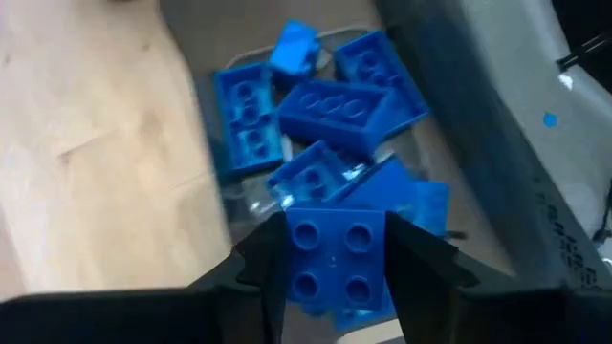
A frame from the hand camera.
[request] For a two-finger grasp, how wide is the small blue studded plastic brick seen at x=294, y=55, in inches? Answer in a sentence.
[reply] Side to side, the width of the small blue studded plastic brick seen at x=294, y=55 is about 1 in.
